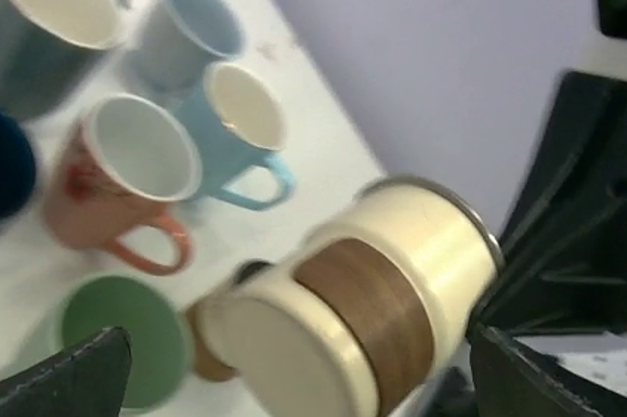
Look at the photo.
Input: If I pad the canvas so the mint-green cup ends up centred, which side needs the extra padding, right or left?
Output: left
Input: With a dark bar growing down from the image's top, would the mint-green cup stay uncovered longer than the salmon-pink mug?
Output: yes
